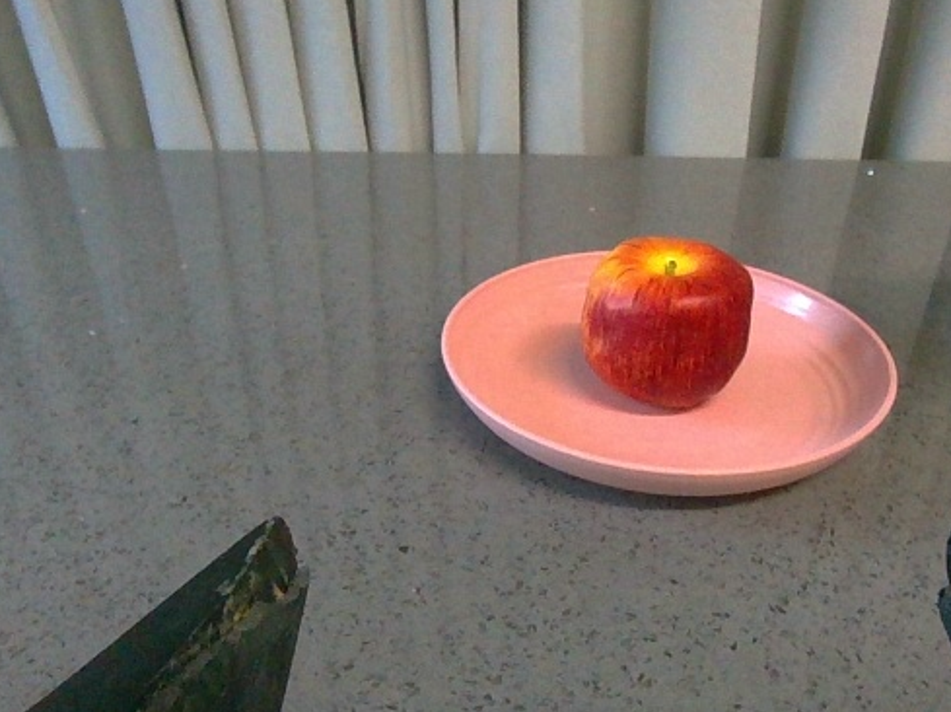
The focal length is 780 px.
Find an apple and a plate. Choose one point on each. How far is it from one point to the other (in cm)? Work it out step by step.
Apple: pixel (666, 314), depth ≈ 29.7 cm
Plate: pixel (813, 388), depth ≈ 34.9 cm
Offset across the image ≈ 8.1 cm
Depth offset = 34.9 − 29.7 = 5.2 cm
Distance = √(offset across the image² + depth offset²) = √(8.1² + 5.2²) = 9.6 cm
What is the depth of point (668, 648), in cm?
23.1
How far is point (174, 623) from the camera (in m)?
0.076
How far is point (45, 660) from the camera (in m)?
0.223
